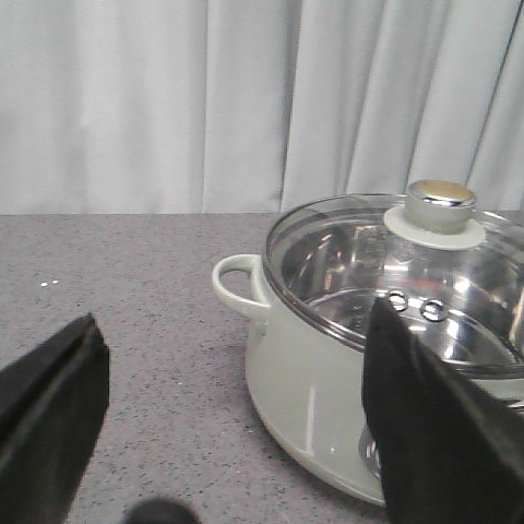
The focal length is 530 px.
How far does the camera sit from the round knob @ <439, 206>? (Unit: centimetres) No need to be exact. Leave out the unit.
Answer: 35
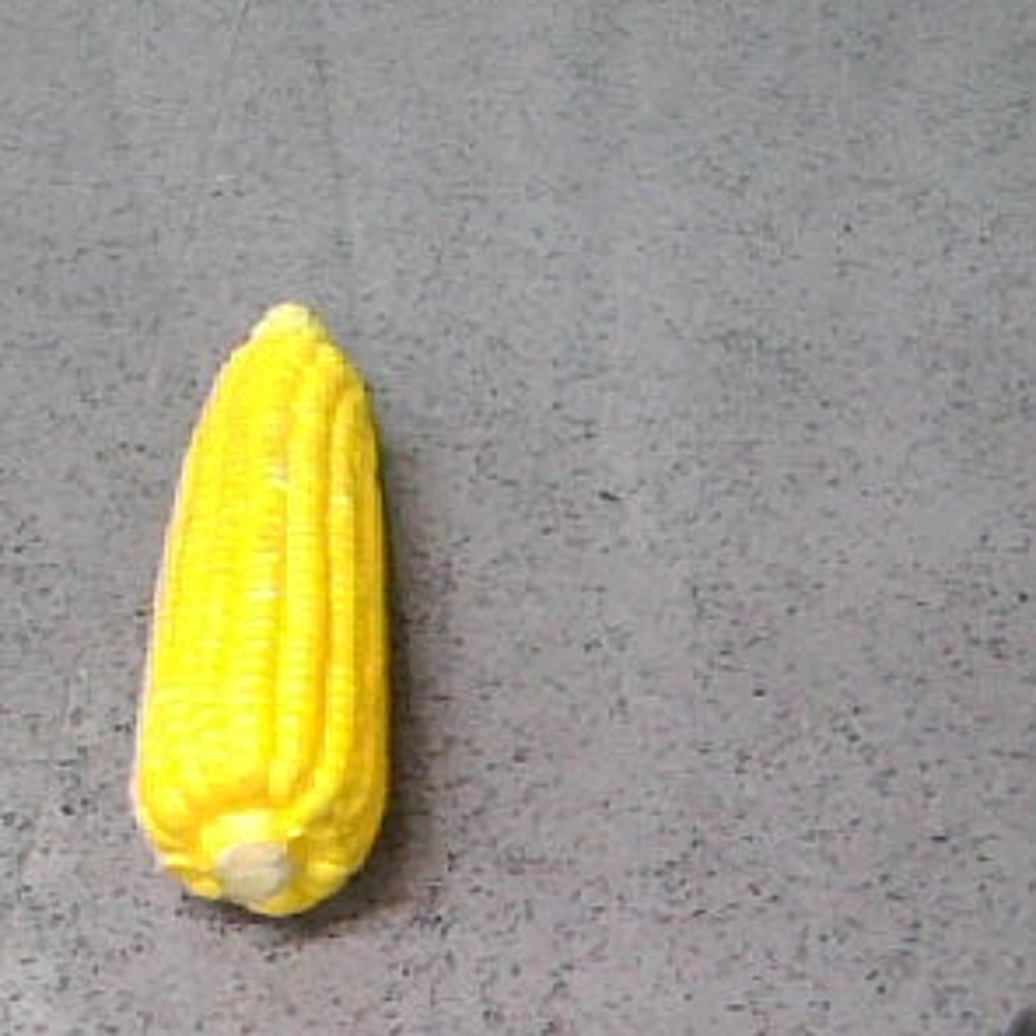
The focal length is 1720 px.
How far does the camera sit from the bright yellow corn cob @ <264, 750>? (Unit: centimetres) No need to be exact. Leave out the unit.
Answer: 31
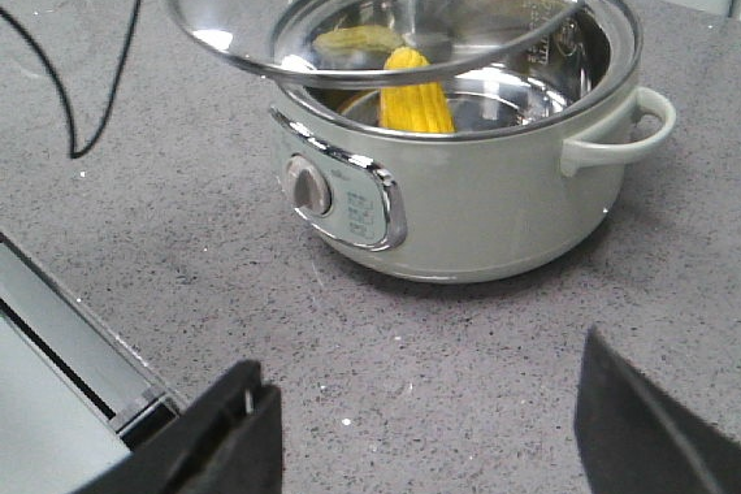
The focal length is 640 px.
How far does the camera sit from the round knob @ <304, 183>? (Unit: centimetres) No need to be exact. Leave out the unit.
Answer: 38
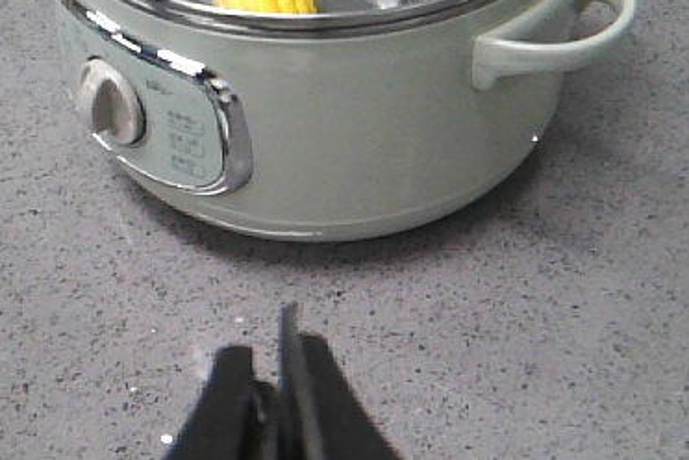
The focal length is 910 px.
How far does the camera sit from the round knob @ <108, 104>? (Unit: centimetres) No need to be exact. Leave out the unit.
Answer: 38
